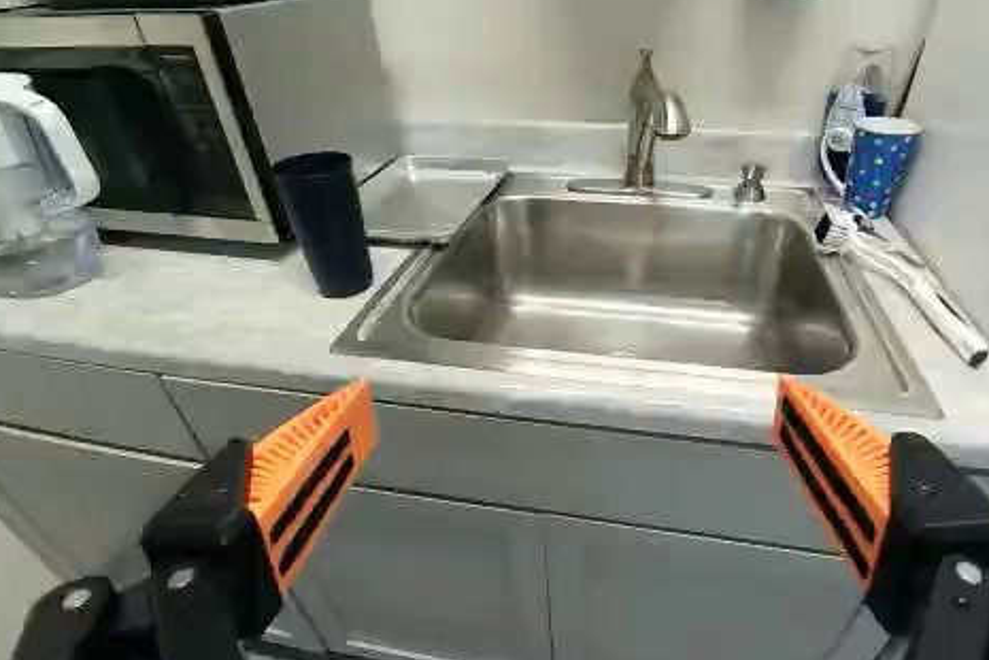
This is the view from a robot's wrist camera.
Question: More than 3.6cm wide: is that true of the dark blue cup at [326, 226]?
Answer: Yep.

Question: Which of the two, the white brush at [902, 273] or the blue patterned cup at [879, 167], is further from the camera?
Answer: The blue patterned cup.

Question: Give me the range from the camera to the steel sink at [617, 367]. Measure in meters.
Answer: ~0.518m.

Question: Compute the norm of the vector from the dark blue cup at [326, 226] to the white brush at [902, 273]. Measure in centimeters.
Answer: ~68.5cm.

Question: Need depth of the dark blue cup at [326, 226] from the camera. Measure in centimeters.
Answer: ~56.1cm.

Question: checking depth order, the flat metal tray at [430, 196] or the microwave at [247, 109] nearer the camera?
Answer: The microwave.

